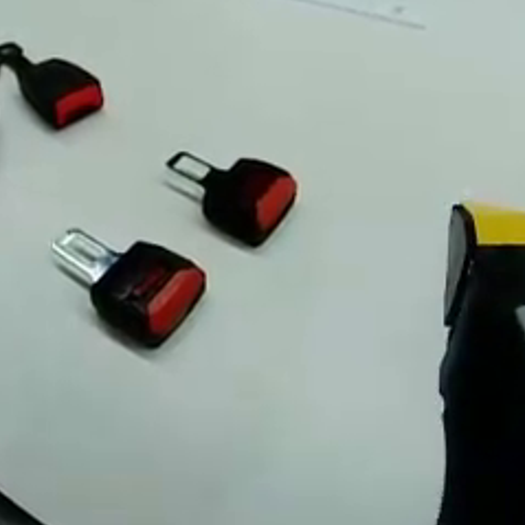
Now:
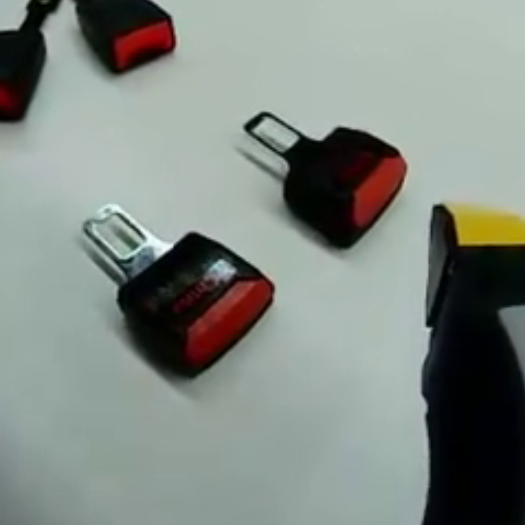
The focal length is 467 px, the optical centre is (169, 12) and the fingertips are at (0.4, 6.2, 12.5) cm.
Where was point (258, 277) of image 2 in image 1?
[194, 268]
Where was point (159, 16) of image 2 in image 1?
[88, 80]
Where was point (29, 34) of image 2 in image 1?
out of view
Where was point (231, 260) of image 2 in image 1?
[172, 257]
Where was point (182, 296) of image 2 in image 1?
[140, 284]
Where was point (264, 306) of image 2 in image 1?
[201, 290]
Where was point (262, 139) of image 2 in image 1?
[181, 172]
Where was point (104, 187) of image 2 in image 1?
[61, 218]
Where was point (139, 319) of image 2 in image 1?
[107, 307]
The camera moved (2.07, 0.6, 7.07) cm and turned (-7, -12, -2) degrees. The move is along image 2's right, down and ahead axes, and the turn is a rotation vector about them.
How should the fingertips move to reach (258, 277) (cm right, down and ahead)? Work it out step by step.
Match in image 1: (194, 268)
Lens distortion: noticeable, but triangulation still works here
Without the rotation = (194, 268) rotated by (7, 12, 2) degrees = (282, 207)
Parallax in y = 207 - 277 = -70 px
Pixels from centre = 207 - 12 = 195 px
Depth = (focal length * move down - pixels from centre * move ahead) / parallax = (467 * 0.6 - 195 * 7.07) / (-70) = (280.2 - 1378.65) / (-70) = -1098.45 / (-70) = 15.7 cm
Right of the camera: about 3.4 cm
Down from the camera: about 10.3 cm
From the fingertips = (right, down, depth) - fingertips = (3.4, 10.3, 15.7) - (0.4, 6.2, 12.5) = (3.0, 4.1, 3.2) cm
Between the fingers? no
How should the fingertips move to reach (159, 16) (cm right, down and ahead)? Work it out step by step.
Match in image 1: (88, 80)
Lens distortion: small
Without the rotation = (88, 80) rotated by (7, 12, 2) degrees = (186, 21)
Parallax in x = 186 - 159 = 27 px
Pixels from centre = 186 - 169 = 17 px
Depth = (focal length * move right - pixels from centre * move ahead) / parallax = (467 * 2.07 - 17 * 7.07) / 27 = (966.69 - 120.19) / 27 = 846.5 / 27 = 31.4 cm
Right of the camera = (x - centre x) * depth / focal length = (159 - 169) * 31.4 / 467 = -0.7 cm
Down from the camera = (y - centre y) * depth / focal length = (16 - 12) * 31.4 / 467 = 0.3 cm
From the fingertips = (right, down, depth) - fingertips = (-0.7, 0.3, 31.4) - (0.4, 6.2, 12.5) = (-1.1, -5.9, 18.9) cm
Between the fingers? no
